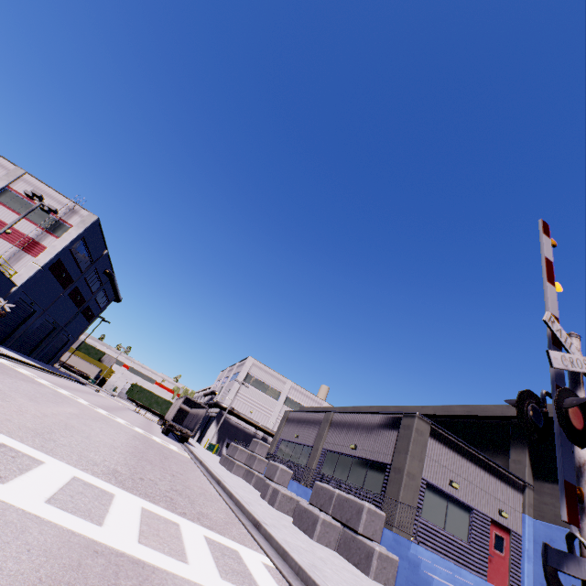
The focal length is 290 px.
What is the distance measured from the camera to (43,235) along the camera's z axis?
1156 inches

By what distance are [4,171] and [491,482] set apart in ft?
157

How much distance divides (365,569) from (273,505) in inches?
235

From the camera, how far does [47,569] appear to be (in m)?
2.78

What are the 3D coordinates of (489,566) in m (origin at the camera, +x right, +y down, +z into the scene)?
(9.13, 12.71, 13.62)

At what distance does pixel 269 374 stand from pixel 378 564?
139ft

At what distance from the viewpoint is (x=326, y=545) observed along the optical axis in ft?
34.9

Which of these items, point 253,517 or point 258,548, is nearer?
point 258,548

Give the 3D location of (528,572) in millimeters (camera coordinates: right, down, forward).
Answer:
(11284, 13388, 14023)

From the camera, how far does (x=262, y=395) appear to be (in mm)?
48938

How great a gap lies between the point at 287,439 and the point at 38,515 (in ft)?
78.5

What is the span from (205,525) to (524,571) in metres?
17.0

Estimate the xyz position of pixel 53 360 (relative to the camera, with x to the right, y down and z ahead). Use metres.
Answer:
(-36.67, 10.31, 44.88)

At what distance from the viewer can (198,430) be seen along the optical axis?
54.4 metres

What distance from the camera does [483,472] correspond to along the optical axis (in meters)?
15.2

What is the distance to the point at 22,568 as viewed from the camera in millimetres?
2641

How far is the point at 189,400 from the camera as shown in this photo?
32406 millimetres

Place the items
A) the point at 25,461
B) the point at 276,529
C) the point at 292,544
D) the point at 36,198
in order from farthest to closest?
the point at 36,198 → the point at 276,529 → the point at 292,544 → the point at 25,461

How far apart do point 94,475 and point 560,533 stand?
2032 centimetres

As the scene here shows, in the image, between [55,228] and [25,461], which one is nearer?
[25,461]

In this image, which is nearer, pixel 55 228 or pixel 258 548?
pixel 258 548

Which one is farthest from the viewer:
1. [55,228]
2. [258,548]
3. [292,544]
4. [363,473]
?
[55,228]

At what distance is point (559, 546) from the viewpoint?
1387cm
